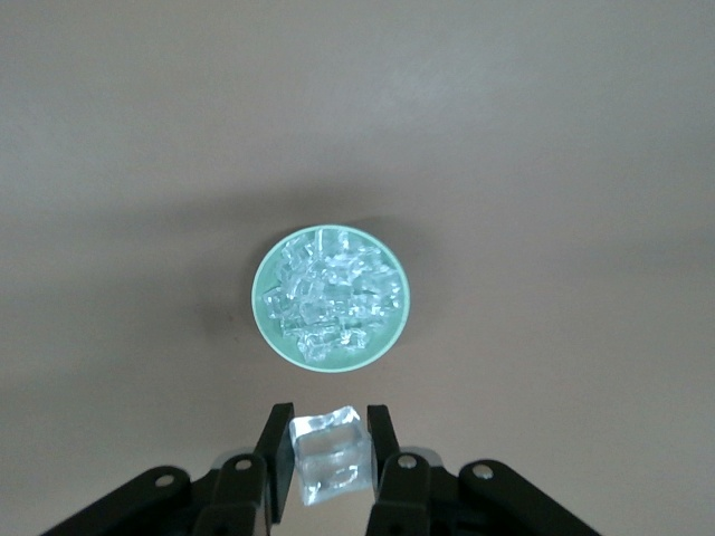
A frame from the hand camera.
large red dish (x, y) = No large red dish in this image.
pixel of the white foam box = White foam box not found.
pale green dish position in the image = <259, 303>
